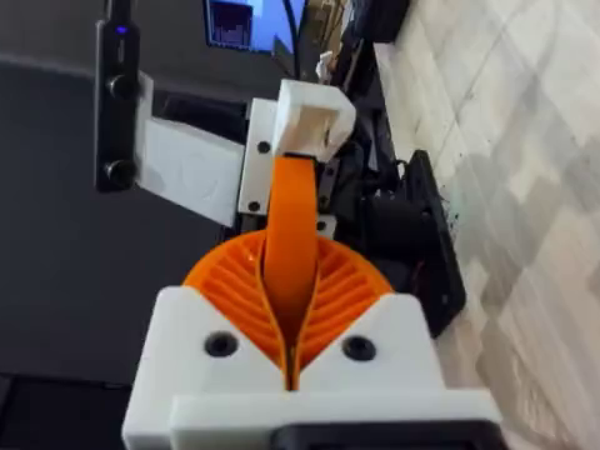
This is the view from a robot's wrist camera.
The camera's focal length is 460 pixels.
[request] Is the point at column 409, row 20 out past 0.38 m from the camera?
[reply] yep
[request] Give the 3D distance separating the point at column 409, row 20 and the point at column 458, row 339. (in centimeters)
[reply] The distance is about 46.9 cm.
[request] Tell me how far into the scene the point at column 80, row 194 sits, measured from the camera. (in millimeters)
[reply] The depth is 2847 mm.
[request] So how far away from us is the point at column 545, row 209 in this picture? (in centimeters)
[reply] About 31.1 cm.
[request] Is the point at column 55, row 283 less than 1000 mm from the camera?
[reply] nope
